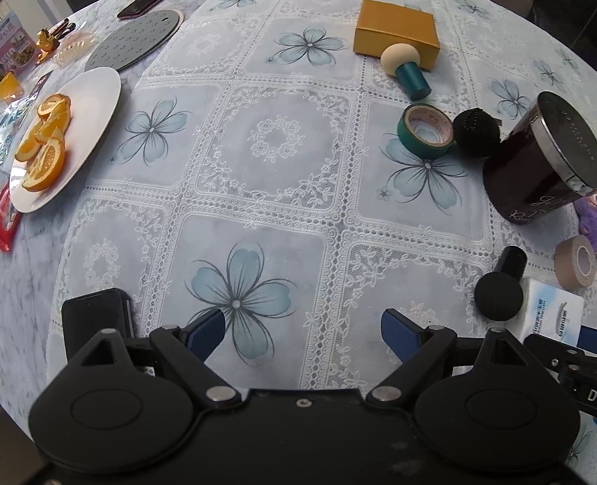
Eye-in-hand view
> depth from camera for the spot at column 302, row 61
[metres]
0.247 metres
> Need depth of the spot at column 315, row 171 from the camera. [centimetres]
21.2 centimetres
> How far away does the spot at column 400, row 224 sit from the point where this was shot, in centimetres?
19.8 centimetres
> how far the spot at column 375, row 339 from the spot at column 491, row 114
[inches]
10.1 inches
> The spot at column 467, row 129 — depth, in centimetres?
17.5 centimetres
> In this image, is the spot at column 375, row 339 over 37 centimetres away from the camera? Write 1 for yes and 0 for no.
0
